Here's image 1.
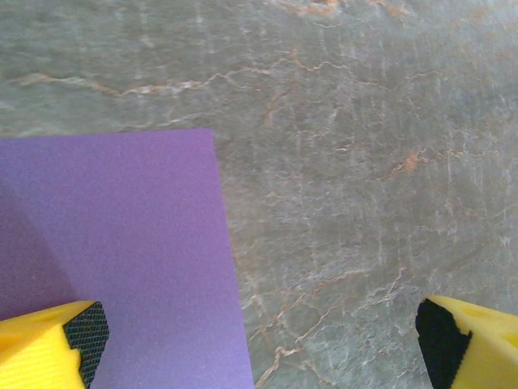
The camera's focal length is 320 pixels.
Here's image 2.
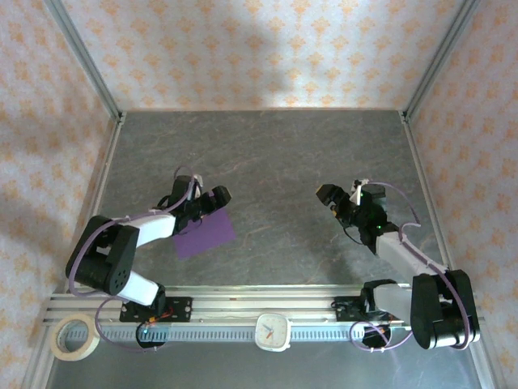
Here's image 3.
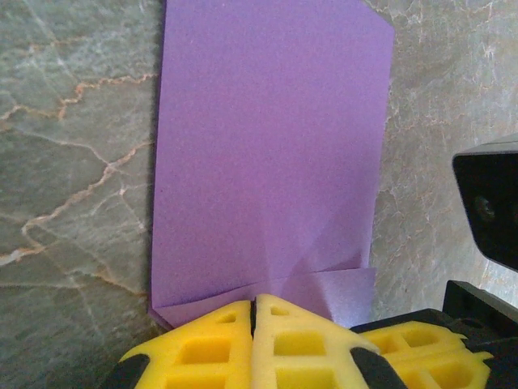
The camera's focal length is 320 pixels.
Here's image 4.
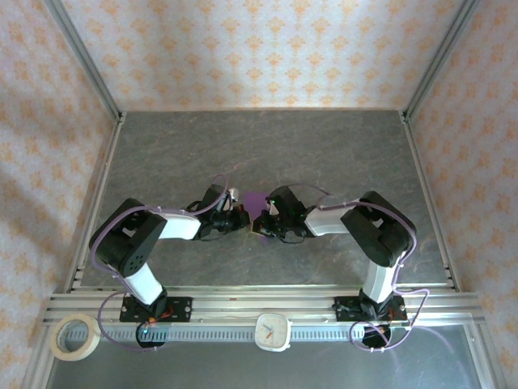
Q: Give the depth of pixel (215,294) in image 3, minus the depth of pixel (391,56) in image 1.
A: -11.9cm.
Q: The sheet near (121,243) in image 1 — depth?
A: 9.9cm.
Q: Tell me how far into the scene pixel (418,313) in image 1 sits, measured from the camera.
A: 9.2cm.
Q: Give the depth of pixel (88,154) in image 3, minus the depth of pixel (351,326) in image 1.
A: -10.7cm.
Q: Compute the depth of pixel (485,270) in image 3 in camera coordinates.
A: 28.4cm.
